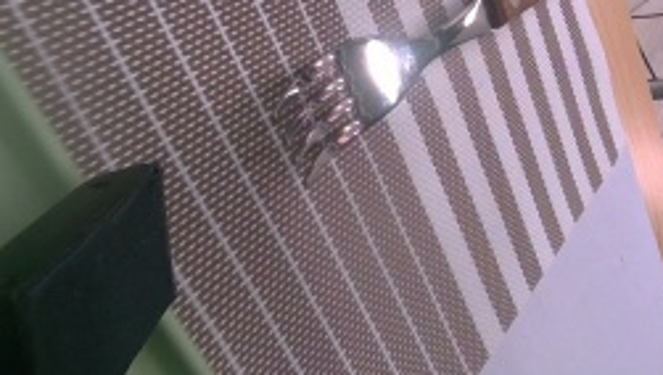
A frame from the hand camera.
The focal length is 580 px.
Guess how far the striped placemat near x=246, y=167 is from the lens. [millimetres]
about 139 millimetres

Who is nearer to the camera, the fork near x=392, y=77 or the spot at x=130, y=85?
the spot at x=130, y=85

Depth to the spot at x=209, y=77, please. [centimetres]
about 13.1 centimetres

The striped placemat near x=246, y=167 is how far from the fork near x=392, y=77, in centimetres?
about 5.3 centimetres

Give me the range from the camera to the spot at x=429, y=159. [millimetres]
about 182 millimetres

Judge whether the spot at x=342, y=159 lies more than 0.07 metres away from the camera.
yes

